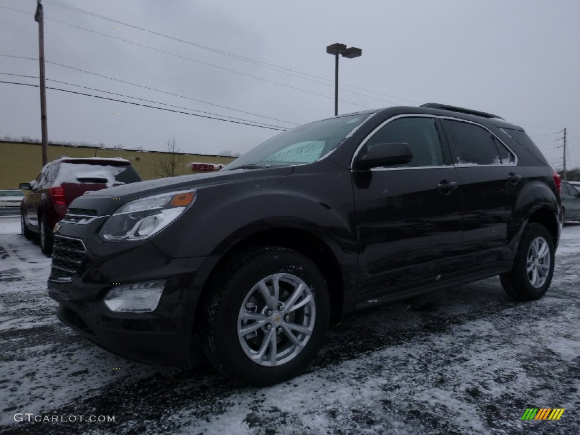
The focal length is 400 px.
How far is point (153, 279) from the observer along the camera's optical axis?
6.20 feet

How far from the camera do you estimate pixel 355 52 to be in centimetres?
1541

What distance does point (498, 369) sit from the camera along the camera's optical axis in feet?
7.68

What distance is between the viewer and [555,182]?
4078 mm

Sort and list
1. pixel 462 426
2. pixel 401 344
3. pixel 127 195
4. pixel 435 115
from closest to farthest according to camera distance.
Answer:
pixel 462 426, pixel 127 195, pixel 401 344, pixel 435 115

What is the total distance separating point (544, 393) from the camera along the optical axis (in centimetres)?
207

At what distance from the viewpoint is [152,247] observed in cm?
191

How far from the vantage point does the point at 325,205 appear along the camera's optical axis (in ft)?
7.78

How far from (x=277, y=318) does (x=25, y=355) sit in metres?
1.70

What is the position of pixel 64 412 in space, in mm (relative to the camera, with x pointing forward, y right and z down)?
(1924, -1075, 927)

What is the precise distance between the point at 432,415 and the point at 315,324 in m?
0.73

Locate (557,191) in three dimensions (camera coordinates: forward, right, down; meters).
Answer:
(4.07, 2.70, -0.27)

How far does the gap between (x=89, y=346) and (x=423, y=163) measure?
268cm

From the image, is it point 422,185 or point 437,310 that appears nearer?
point 422,185

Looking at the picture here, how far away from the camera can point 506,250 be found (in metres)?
3.49

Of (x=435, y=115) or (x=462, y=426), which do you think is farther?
(x=435, y=115)

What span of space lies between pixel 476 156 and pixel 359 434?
8.31ft

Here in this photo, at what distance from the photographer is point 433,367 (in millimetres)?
2367

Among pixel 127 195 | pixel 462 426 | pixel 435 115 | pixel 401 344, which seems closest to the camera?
pixel 462 426

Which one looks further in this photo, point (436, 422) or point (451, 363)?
point (451, 363)

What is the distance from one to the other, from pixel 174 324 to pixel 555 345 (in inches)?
98.4

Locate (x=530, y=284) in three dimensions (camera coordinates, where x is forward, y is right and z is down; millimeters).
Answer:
(3713, 2210, 617)

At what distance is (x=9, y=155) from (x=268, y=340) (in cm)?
4183
